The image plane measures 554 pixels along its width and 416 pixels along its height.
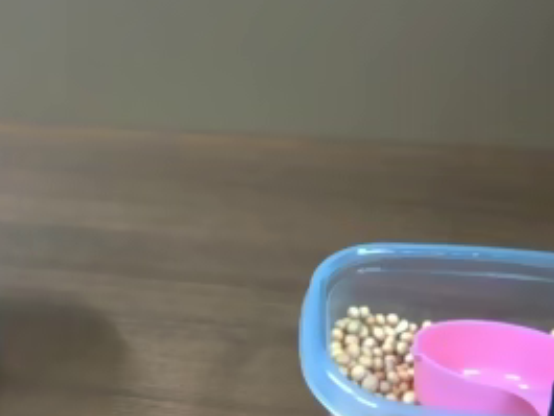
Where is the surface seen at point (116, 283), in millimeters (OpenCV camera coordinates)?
(-102, 47, 430)

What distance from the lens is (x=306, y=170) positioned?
57.4 cm

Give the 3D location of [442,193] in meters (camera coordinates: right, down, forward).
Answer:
(0.131, -0.013, 0.550)

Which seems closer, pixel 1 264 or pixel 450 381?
pixel 450 381

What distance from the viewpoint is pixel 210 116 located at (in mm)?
628

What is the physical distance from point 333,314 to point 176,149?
31.6 centimetres

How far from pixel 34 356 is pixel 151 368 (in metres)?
0.065

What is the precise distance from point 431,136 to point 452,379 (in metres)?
0.382

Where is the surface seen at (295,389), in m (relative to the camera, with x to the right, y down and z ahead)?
(0.009, 0.093, 0.359)

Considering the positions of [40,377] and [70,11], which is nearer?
[40,377]

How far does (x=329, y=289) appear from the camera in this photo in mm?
318

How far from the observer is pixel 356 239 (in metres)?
0.486

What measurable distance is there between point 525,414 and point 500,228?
0.868ft

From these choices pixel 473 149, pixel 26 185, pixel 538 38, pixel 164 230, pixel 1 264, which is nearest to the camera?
pixel 1 264

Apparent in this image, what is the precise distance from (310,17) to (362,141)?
0.124 meters

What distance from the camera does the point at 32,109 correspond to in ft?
2.078

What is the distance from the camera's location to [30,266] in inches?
17.28

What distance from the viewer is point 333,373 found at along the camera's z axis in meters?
0.265

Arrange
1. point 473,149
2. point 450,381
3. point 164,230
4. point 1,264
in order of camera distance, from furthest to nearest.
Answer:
point 473,149
point 164,230
point 1,264
point 450,381

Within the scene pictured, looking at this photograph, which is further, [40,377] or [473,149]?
[473,149]

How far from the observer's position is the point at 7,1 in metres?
0.582

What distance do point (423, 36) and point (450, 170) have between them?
0.117m

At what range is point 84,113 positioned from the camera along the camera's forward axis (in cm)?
63.3
